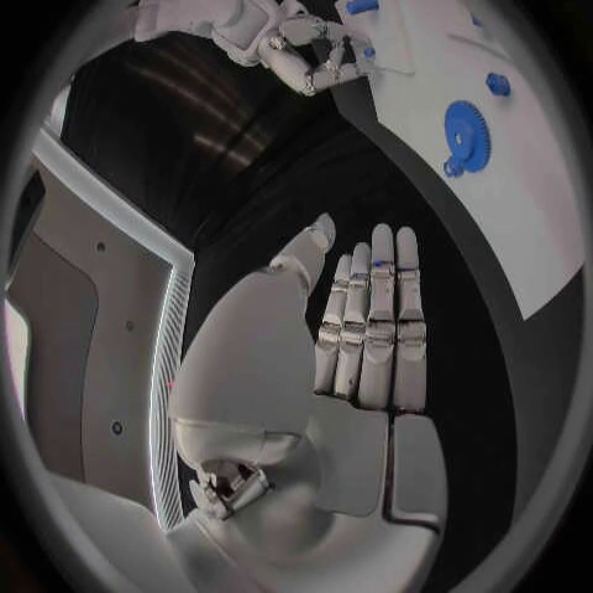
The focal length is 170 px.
the point at (x=199, y=211) distance from lens: 130 cm.
closer to camera (the point at (x=431, y=199) vs the point at (x=325, y=203)): The point at (x=431, y=199).
the point at (x=204, y=289) minus the point at (x=258, y=158) depth: 26 cm.
lens-to-point at (x=159, y=321) distance: 117 cm.
distance the point at (x=159, y=321) to the point at (x=258, y=158): 139 cm.
estimated 3D distance, the point at (x=204, y=289) to the point at (x=199, y=211): 59 cm.
lens-to-point at (x=252, y=158) distance: 105 cm.
distance the point at (x=431, y=199) to the point at (x=252, y=158): 123 cm.
